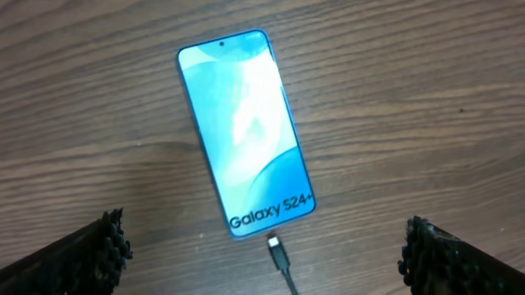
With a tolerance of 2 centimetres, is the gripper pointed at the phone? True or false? false
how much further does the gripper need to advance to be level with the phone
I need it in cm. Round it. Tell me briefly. Roughly 15 centimetres ahead of the tips.
